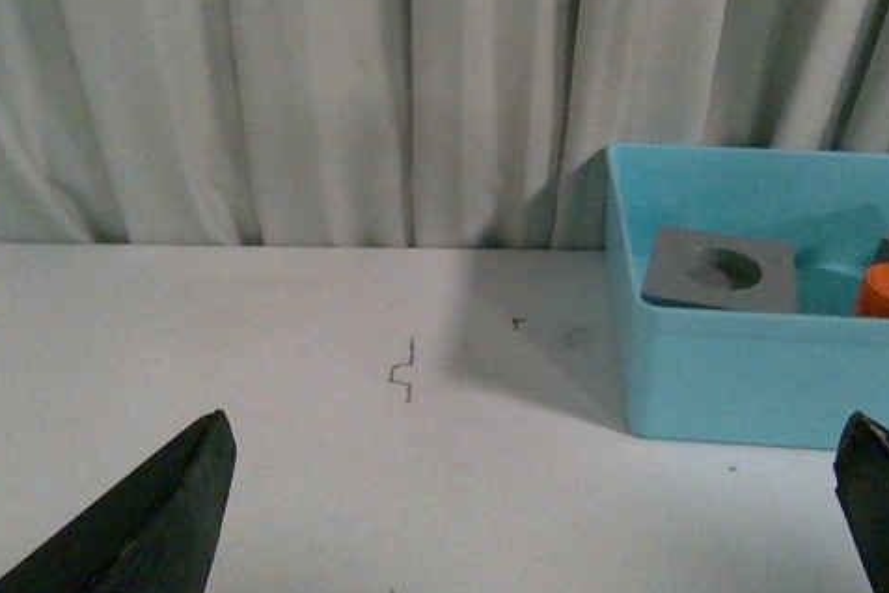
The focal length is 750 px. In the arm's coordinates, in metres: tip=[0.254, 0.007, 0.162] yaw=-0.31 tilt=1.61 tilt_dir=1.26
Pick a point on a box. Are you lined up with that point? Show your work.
Box: at (778, 379)
Where the gripper would land if lowered vertically: below the image
Error right in the image ≈ 0.181 m
Error up in the image ≈ 0.263 m
Image right, in the arm's axes = (cos(yaw), sin(yaw)) = (cos(-0.31), sin(-0.31)) = (0.952, -0.305)
Image up, in the arm's axes = (-sin(yaw), cos(yaw)) = (0.305, 0.952)
Move = error right × image right + error up × image up = 0.181 × (0.952, -0.305) + 0.263 × (0.305, 0.952) = (0.253, 0.195) m
New position = tip + move = (0.254, 0.007) + (0.253, 0.195) = (0.507, 0.202) m
Distance to move = √(0.253² + 0.195²) = 0.319 m
Lined up (within 0.02 m)? 0.319 ≥ 0.02, so no
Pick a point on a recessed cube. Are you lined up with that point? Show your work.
Recessed cube: at (707, 271)
Where the gripper would land if lowered vertically: below the image
Error right in the image ≈ 0.161 m
Error up in the image ≈ 0.347 m
Image right, in the arm's axes = (cos(yaw), sin(yaw)) = (cos(-0.31), sin(-0.31)) = (0.952, -0.305)
Image up, in the arm's axes = (-sin(yaw), cos(yaw)) = (0.305, 0.952)
Move = error right × image right + error up × image up = 0.161 × (0.952, -0.305) + 0.347 × (0.305, 0.952) = (0.259, 0.281) m
New position = tip + move = (0.254, 0.007) + (0.259, 0.281) = (0.513, 0.288) m
Distance to move = √(0.259² + 0.281²) = 0.382 m
Lined up (within 0.02 m)? 0.382 ≥ 0.02, so no
